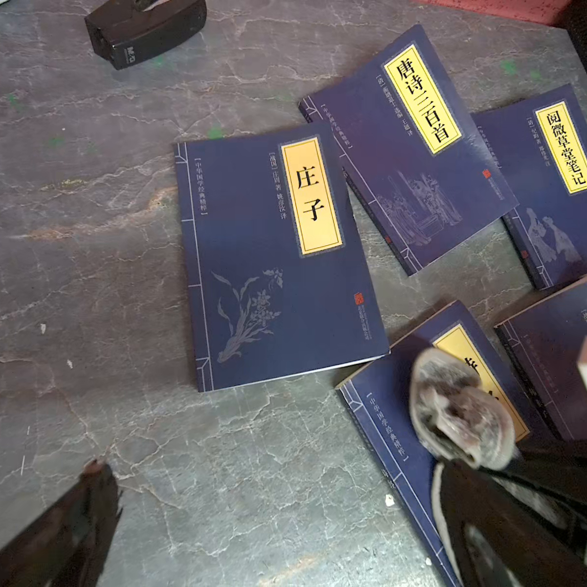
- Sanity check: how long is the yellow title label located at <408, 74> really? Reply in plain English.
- Measured along its longest side, the yellow title label located at <408, 74> is about 9.3 cm.
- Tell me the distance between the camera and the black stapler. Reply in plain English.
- The black stapler has a depth from the camera of 27.4 cm.
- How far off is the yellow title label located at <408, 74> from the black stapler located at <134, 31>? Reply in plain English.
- Straight-line distance, the black stapler located at <134, 31> to the yellow title label located at <408, 74>: 24.6 cm.
